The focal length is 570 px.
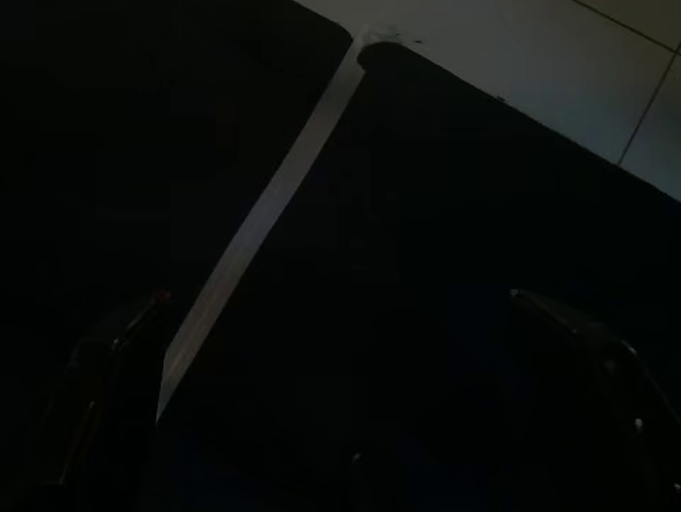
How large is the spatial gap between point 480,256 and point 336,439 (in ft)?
0.904

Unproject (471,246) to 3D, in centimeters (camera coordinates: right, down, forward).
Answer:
(15.8, -1.2, 69.9)

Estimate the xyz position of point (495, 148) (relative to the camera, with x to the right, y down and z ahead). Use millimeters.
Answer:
(193, -134, 723)

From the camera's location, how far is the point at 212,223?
68.4cm

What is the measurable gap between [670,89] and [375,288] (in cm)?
46.4

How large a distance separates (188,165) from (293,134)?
0.448 ft

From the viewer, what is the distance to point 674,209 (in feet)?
2.378

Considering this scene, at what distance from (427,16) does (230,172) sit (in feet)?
1.083

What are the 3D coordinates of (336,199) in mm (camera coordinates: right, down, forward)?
(-5, -69, 699)

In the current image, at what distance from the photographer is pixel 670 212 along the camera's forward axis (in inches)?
28.49

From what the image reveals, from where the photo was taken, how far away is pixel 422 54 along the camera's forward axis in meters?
0.740

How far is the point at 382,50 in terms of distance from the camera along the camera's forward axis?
73.7 cm

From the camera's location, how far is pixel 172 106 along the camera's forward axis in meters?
0.709

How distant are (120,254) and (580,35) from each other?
650 mm

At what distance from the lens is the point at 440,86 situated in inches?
28.86

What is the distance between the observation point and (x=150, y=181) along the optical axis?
68.9 centimetres

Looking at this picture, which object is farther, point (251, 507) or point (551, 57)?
point (551, 57)

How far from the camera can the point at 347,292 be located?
2.233 feet

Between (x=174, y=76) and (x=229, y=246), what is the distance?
9.19 inches
